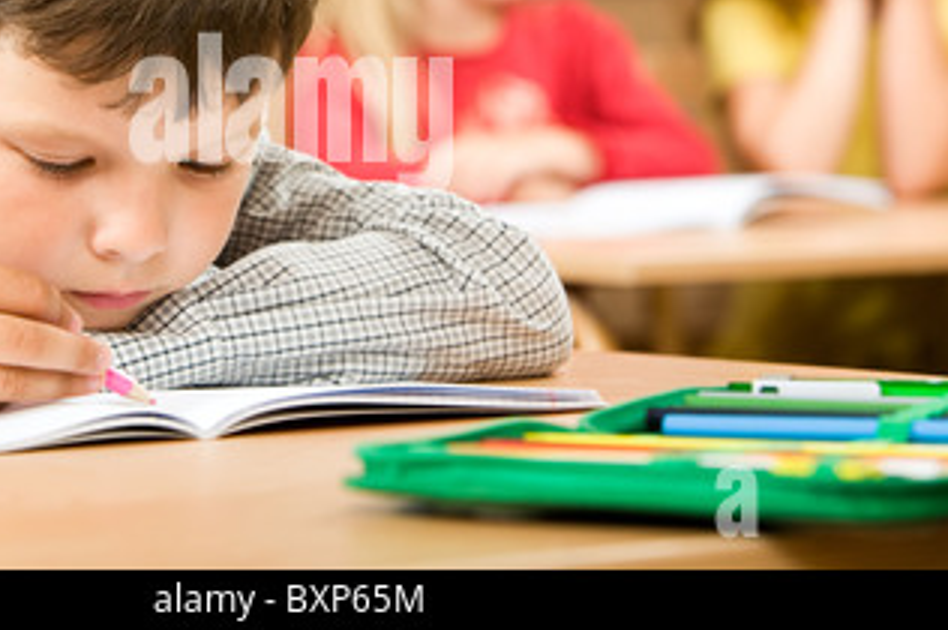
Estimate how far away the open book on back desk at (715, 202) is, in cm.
266.6
